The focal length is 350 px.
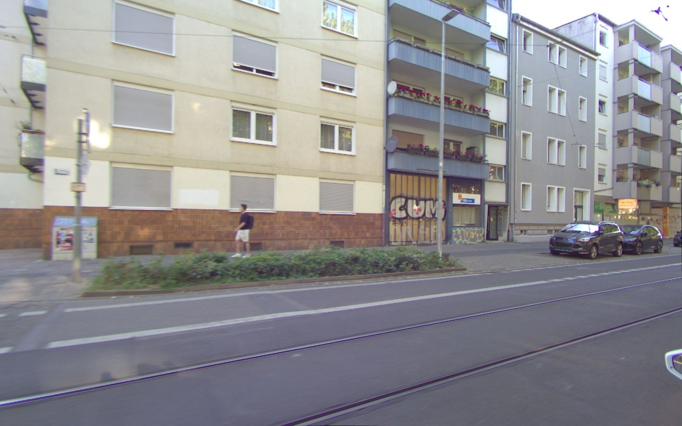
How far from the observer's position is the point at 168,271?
790 cm

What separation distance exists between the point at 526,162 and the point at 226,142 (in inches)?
782

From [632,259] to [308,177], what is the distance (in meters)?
13.7

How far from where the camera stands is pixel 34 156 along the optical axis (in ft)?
43.7

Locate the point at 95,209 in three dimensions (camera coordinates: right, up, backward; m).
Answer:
(-8.40, 0.21, -11.84)

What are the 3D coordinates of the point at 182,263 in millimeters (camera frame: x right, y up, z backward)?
(-3636, -1052, -7884)

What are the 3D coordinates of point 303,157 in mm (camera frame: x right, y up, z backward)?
(-1816, 2517, -15662)

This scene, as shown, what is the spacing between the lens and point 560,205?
85.8 ft

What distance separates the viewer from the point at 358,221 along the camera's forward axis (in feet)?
56.4

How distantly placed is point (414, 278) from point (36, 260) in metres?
10.8

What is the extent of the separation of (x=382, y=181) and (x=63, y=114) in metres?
12.8

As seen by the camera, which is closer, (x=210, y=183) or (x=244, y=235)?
(x=244, y=235)

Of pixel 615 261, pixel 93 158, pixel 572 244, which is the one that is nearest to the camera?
pixel 93 158

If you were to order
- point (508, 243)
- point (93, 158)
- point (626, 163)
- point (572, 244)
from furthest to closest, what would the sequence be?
point (626, 163)
point (508, 243)
point (572, 244)
point (93, 158)

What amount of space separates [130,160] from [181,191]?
1933mm

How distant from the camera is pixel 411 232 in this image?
62.6 feet

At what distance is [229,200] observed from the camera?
1414 centimetres

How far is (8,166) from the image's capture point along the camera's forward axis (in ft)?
49.9

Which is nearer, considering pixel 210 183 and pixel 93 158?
pixel 93 158

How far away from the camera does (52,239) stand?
36.1 ft

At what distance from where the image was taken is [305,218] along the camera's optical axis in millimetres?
15721

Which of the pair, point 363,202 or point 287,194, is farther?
point 363,202

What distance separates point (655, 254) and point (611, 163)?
17511mm
